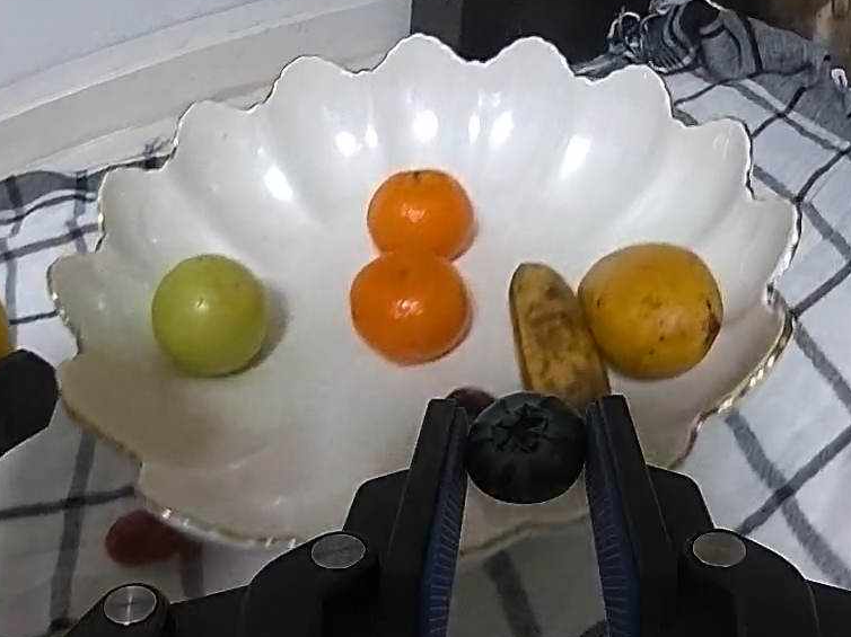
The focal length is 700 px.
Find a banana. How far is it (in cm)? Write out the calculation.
Pixel: (553, 351)
Opposite edges: (516, 351), (587, 323)
Size in pixels = sqrt((587 - 516)^2 + (351 - 323)^2) = 76 px
True size: about 2.8 cm
Depth = focal length * true size / size in pixels = 700 * 2.8 / 76 = 25.8 cm
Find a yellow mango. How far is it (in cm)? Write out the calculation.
Pixel: (651, 308)
Opposite edges: (592, 334), (718, 287)
Size in pixels = sqrt((718 - 592)^2 + (334 - 287)^2) = 134 px
True size: about 4.7 cm
Depth = focal length * true size / size in pixels = 700 * 4.7 / 134 = 24.6 cm
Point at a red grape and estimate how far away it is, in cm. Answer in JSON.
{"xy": [141, 539], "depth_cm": 20.1}
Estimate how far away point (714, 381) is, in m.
0.214
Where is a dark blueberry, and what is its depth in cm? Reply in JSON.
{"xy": [525, 447], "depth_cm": 11.5}
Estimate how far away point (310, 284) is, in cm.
31.1
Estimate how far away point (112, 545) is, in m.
0.199
